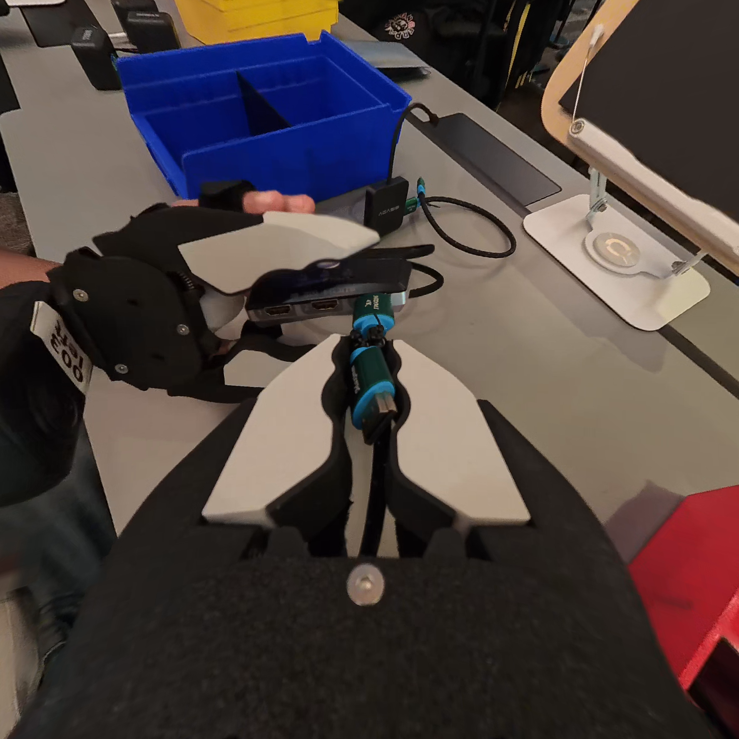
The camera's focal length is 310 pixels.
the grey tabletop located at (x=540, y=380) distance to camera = 33.3cm
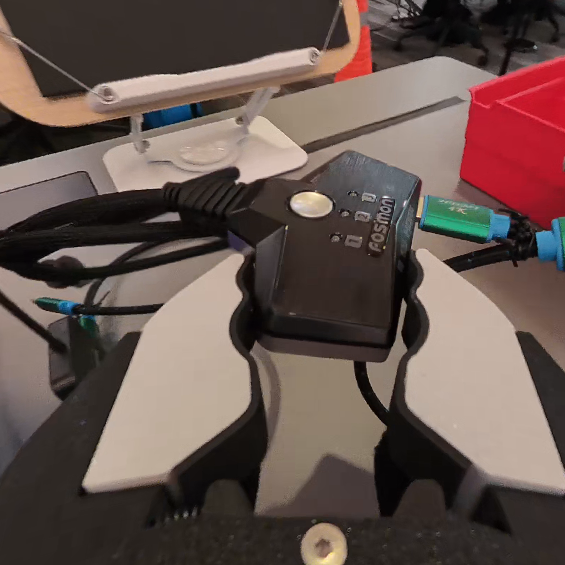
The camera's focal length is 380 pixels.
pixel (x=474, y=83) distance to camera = 63.6cm
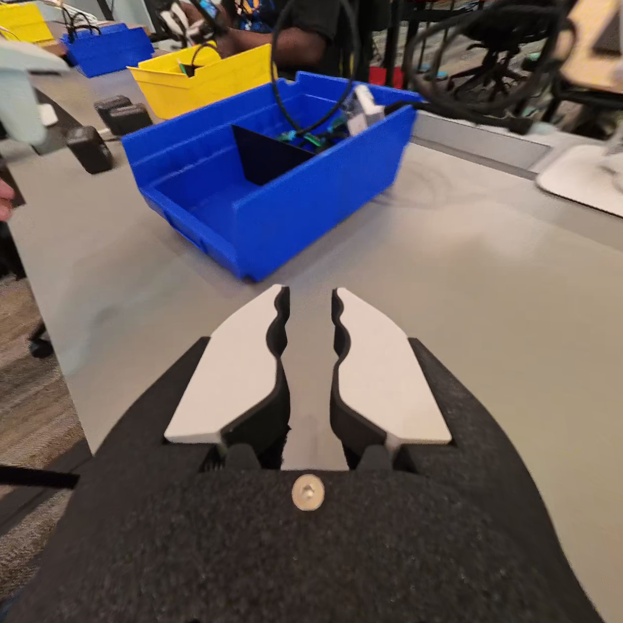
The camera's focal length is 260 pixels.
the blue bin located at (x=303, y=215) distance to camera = 26.9cm
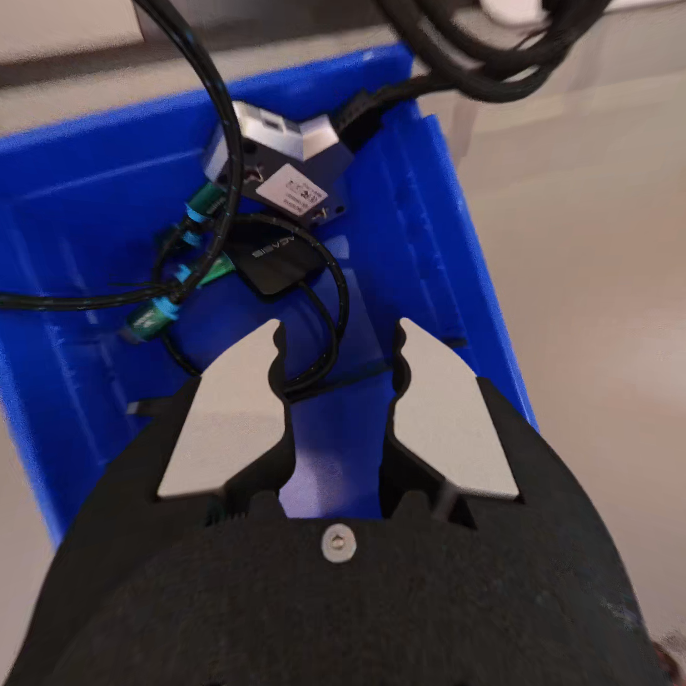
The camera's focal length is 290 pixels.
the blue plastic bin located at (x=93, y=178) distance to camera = 14.4cm
